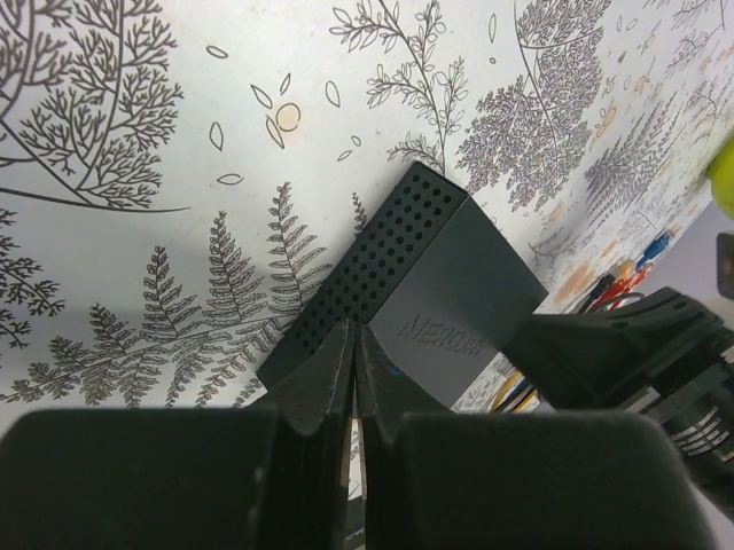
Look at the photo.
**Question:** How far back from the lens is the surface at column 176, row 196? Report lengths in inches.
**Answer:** 4 in

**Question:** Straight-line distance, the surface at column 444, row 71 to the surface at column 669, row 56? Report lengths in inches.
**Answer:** 7 in

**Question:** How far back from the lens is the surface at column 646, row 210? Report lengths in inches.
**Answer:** 17 in

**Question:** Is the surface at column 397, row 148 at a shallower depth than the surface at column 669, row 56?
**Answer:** yep

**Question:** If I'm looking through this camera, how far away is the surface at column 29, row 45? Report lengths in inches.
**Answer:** 3 in

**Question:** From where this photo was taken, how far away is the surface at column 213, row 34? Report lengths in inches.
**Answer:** 4 in

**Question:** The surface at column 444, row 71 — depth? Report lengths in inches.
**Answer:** 5 in

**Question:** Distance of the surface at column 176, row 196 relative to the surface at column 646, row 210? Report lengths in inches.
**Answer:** 18 in

